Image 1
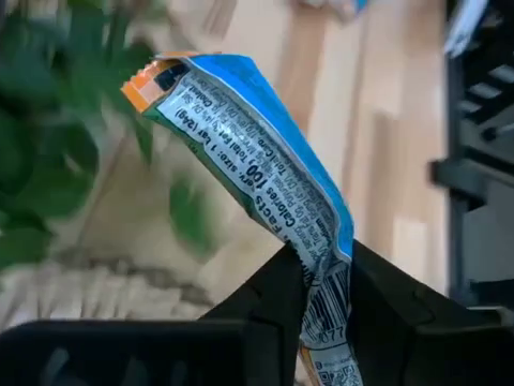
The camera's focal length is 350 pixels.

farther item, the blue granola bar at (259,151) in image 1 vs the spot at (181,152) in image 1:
The spot at (181,152) in image 1
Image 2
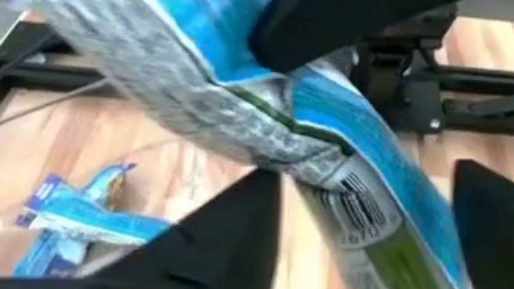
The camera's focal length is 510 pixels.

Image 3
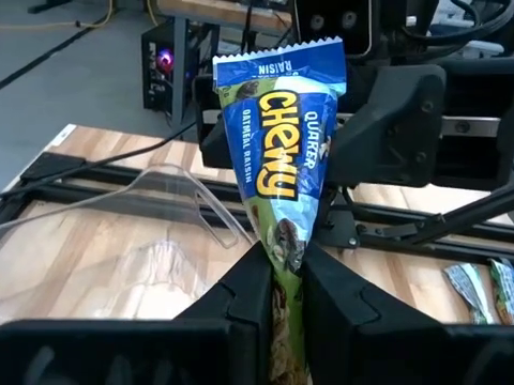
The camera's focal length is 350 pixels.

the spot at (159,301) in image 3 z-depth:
36.0 cm
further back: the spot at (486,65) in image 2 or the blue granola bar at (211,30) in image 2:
The spot at (486,65) in image 2
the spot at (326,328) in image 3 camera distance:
7.1 cm
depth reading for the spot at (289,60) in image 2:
10.3 cm
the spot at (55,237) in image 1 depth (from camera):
22.2 cm
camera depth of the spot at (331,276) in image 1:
9.2 cm
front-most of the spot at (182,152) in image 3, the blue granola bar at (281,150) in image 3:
The blue granola bar at (281,150) in image 3
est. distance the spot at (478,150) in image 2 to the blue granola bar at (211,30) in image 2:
43.6 cm
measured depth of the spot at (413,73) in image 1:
34.9 cm
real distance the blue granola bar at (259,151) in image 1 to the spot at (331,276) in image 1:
3.9 cm
